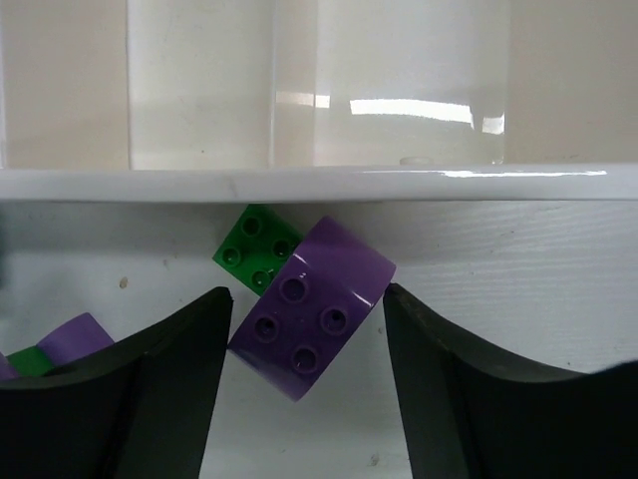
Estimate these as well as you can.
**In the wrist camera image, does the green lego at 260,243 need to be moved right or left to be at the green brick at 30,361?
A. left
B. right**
A

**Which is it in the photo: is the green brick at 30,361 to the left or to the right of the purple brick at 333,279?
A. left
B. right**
A

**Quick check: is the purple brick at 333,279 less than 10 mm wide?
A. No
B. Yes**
A

